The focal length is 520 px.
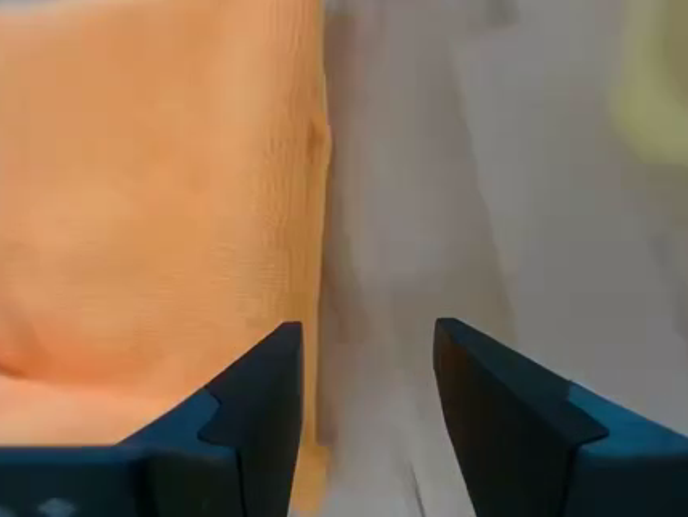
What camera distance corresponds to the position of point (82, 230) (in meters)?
0.171

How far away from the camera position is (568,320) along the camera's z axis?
0.151 m

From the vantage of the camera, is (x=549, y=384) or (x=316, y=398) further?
(x=316, y=398)

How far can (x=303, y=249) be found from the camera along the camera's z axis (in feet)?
0.509

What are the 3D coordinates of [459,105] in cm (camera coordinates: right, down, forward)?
(3.5, -4.6, 15.9)

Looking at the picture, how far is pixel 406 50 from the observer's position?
6.40 inches

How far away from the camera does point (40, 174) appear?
174 millimetres

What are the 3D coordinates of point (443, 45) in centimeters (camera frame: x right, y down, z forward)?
(3.0, -6.5, 16.0)

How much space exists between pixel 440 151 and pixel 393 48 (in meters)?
0.036

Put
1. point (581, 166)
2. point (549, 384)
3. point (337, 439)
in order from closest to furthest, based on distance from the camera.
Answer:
point (549, 384)
point (581, 166)
point (337, 439)

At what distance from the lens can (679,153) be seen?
0.144 m

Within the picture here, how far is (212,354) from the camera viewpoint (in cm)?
15.5

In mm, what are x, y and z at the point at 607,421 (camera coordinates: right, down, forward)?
(32, 20, 65)

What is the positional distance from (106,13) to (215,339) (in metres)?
0.111

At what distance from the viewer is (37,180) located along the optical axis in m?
0.174

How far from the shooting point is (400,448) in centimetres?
16.5

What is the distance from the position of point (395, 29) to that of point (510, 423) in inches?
5.16

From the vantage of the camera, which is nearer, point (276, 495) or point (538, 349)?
point (276, 495)

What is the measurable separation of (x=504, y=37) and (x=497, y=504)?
0.130m

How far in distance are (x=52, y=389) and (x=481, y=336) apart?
14.4cm

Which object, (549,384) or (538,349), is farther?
(538,349)

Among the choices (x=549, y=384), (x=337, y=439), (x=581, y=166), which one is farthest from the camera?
(x=337, y=439)

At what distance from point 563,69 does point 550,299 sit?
6.6 centimetres
